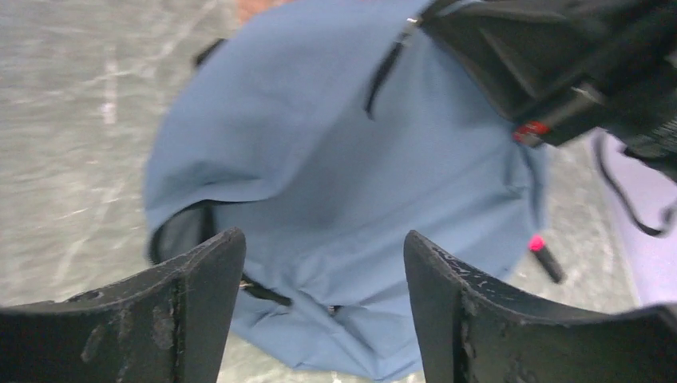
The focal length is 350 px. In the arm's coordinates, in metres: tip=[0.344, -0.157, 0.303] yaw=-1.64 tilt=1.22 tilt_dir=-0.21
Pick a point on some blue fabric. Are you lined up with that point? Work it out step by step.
Blue fabric: pixel (271, 141)
Spot straight below the gripper: (257, 268)
Error right in the image ≈ -0.016 m, after correcting for the viewing angle (in raw pixels, the point is right of the landing spot)
Error up in the image ≈ 0.069 m
Image right, in the arm's axes = (cos(yaw), sin(yaw)) = (cos(-1.64), sin(-1.64)) = (-0.069, -0.998)
Image up, in the arm's axes = (-sin(yaw), cos(yaw)) = (0.998, -0.069)
Move = error right × image right + error up × image up = -0.016 × (-0.069, -0.998) + 0.069 × (0.998, -0.069) = (0.070, 0.011) m
Target = tip + move = (0.344, -0.157) + (0.070, 0.011) = (0.414, -0.146) m
Distance to move = √(0.070² + 0.011²) = 0.071 m
Lined up (within 0.02 m)? 0.071 ≥ 0.02, so no
